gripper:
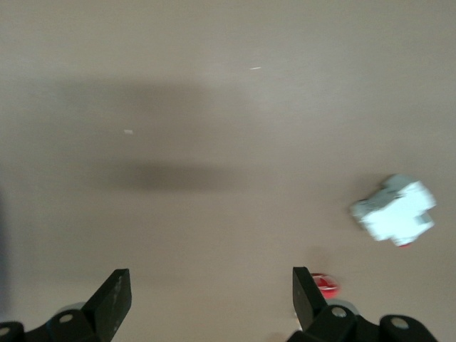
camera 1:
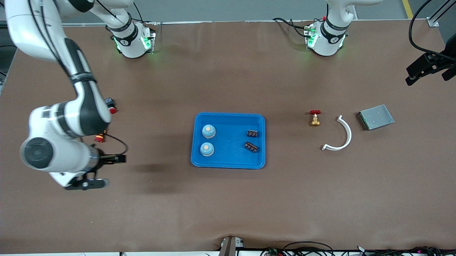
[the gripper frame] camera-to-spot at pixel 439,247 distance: 39 centimetres
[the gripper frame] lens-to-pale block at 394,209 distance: 33 centimetres
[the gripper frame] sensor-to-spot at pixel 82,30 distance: 30 centimetres
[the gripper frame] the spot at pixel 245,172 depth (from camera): 35 centimetres
